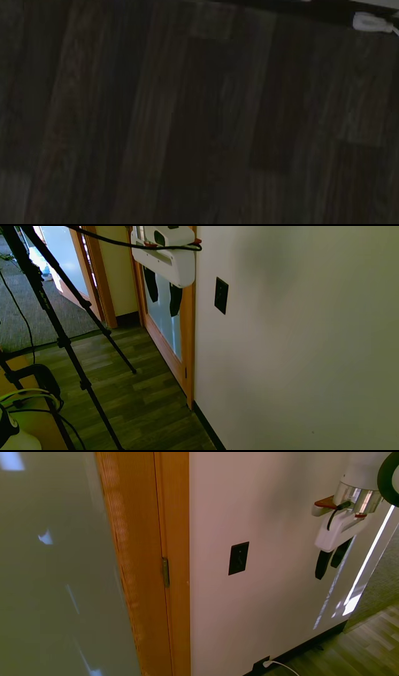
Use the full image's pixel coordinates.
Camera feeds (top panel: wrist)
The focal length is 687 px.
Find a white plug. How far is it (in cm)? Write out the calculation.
Position in the image: (371, 24)
Edges: (353, 20), (392, 26)
Size in the image = √((392 − 353)² + (26 − 20)²) = 39 px
Actual size ≈ 6.9 cm
Depth = focal length × actual size / size in the image = 687 × 6.9 / 39 = 121.5 cm
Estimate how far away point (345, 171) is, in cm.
131.6
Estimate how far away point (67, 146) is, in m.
1.327
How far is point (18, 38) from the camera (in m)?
1.339
